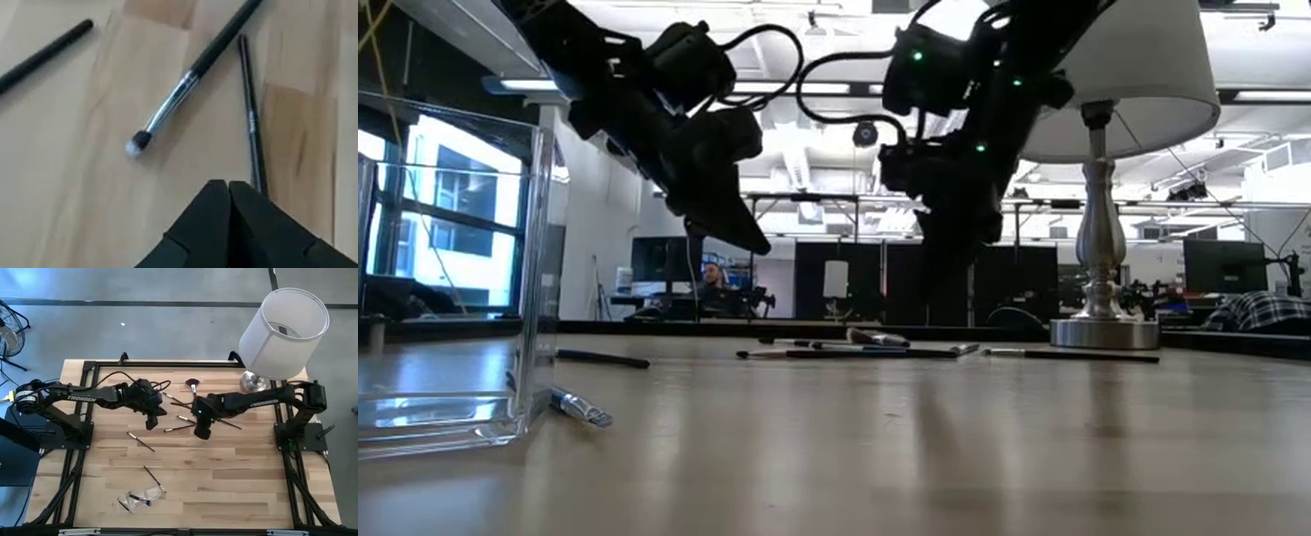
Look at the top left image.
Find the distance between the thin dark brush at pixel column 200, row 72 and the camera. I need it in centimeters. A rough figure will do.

approximately 23 centimeters

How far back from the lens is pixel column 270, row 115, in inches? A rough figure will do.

approximately 9 inches

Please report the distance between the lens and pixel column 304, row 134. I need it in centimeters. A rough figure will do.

approximately 23 centimeters

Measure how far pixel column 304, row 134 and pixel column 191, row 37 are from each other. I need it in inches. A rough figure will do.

approximately 3 inches

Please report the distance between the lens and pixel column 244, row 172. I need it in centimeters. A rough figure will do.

approximately 21 centimeters

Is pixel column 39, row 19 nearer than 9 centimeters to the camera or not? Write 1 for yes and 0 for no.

0

